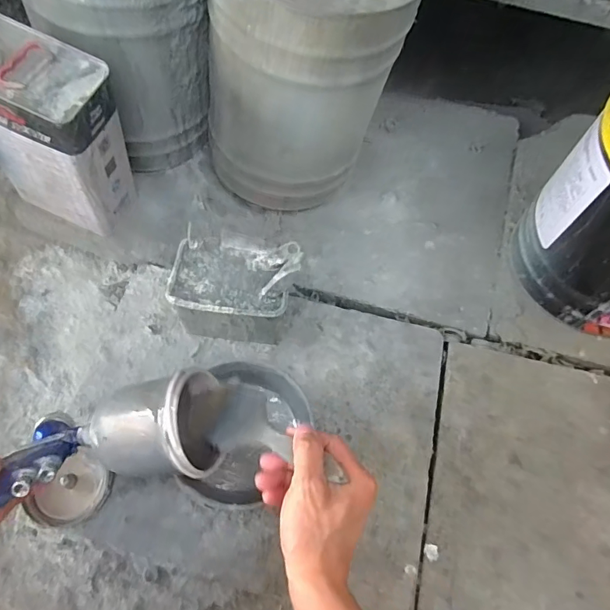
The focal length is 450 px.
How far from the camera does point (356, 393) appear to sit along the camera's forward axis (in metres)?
0.638

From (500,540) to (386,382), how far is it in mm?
236

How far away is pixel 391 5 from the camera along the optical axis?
49.8cm

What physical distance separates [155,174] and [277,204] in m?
0.235

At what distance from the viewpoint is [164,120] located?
691mm

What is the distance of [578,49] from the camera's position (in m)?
0.963

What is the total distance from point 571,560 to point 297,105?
661 mm

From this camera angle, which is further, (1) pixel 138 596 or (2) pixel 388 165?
(2) pixel 388 165

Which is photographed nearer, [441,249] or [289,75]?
[289,75]

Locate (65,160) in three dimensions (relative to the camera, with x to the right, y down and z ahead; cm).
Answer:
(-30.6, -18.4, 55.4)

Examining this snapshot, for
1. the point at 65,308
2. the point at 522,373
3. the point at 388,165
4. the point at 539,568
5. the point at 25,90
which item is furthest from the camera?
the point at 388,165

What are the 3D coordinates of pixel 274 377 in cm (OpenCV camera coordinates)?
(-4.0, 9.2, 56.8)

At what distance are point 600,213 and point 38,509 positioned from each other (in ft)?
2.485

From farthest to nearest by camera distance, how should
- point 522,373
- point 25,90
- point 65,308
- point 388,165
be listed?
1. point 388,165
2. point 65,308
3. point 522,373
4. point 25,90

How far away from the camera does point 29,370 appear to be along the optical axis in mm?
680

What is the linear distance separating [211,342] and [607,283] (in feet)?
1.745

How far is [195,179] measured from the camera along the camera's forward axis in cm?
80.0

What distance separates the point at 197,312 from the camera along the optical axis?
595 millimetres

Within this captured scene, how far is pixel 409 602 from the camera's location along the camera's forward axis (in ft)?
1.742

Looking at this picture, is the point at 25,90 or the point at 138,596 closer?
the point at 25,90

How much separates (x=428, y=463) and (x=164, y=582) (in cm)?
38.3

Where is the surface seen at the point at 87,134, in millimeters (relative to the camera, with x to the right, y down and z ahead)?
(-265, -207, 531)

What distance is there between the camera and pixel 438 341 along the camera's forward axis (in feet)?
2.262
